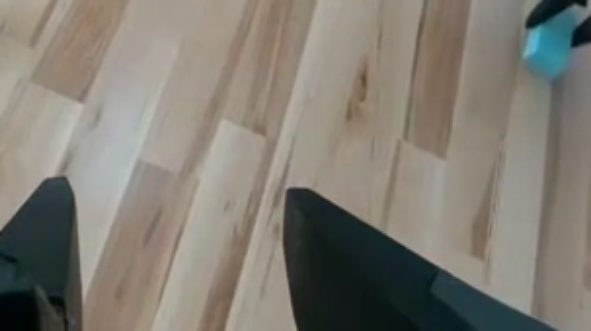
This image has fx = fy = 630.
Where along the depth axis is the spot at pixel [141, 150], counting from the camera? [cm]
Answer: 39.5 cm
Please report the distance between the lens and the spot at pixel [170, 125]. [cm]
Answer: 40.8 cm
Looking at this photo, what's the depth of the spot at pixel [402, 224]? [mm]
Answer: 472 mm
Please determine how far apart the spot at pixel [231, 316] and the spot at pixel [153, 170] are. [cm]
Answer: 10.3 cm
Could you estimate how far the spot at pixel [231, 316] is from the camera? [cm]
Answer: 40.0 cm
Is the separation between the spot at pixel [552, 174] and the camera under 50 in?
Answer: yes
